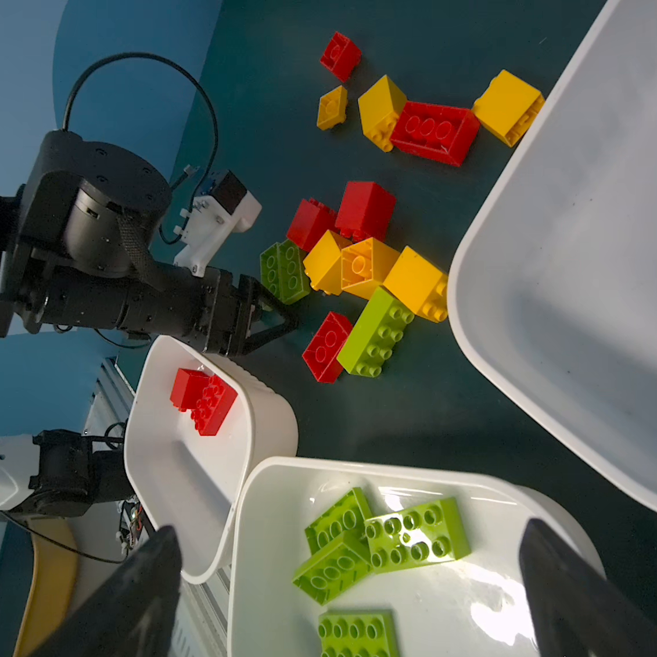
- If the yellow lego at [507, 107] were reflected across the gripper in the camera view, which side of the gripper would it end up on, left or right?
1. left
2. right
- 1. left
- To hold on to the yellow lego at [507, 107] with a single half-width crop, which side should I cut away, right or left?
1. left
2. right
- 1. left
